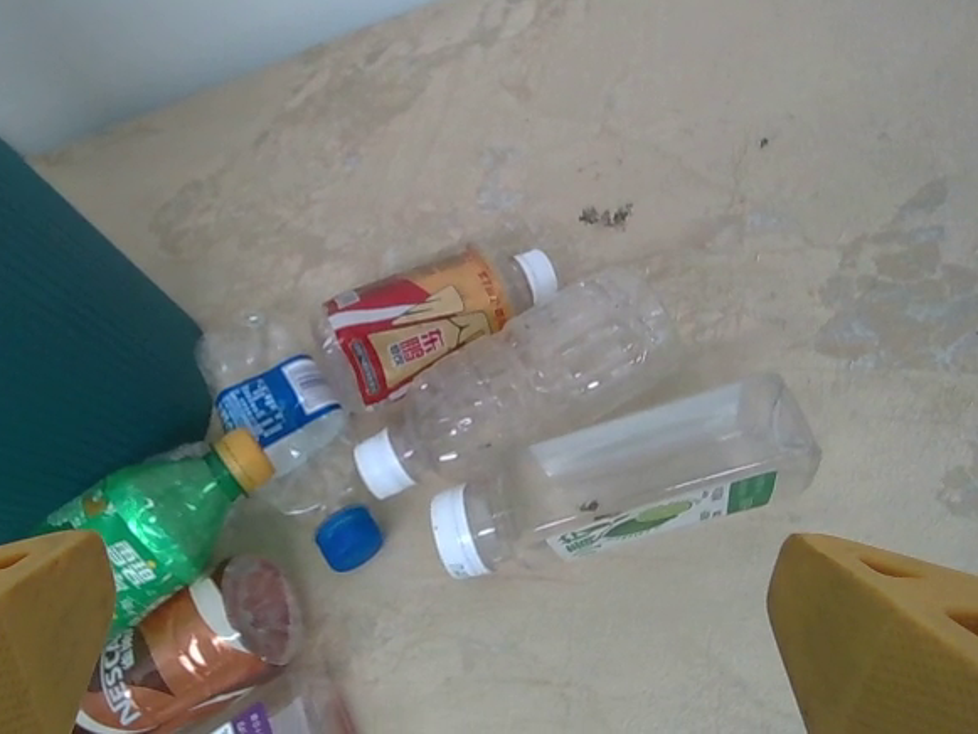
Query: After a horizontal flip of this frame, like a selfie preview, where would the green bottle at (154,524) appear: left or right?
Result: right
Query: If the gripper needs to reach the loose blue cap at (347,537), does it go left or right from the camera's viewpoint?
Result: left
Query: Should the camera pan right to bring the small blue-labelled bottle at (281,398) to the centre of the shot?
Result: no
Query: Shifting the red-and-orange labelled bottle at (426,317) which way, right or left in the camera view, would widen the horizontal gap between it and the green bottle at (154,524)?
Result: right
